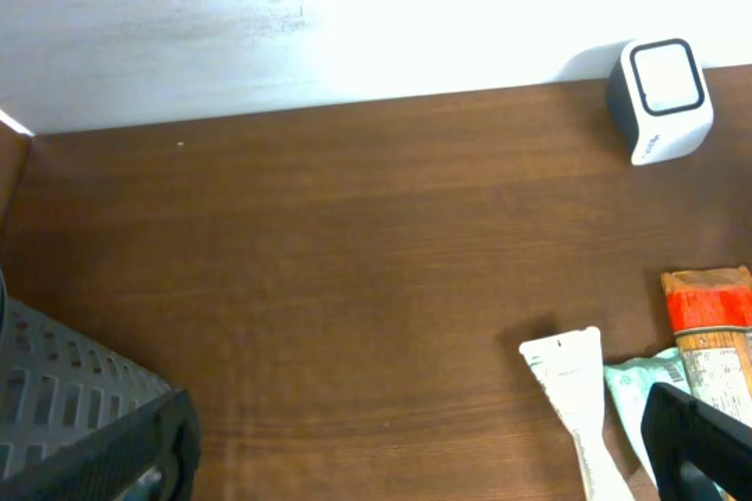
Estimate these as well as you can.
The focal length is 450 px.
Going 50 cm along the direction the fingers point: short of the teal packet at <631, 377> still? Answer yes or no.
=> no
In this image, is the grey gridded bin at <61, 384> less than 50 cm from the tips of the fingers? Answer yes or no.
=> yes
Measure the gap from the fingertips to the white tube. (Unit: centimeters) No need to be exact.
=> 37
Q: lateral offset of the teal packet at <631, 377> from the end effector's fingertips. (Unit: centimeters) No need to be exact.
=> right by 20
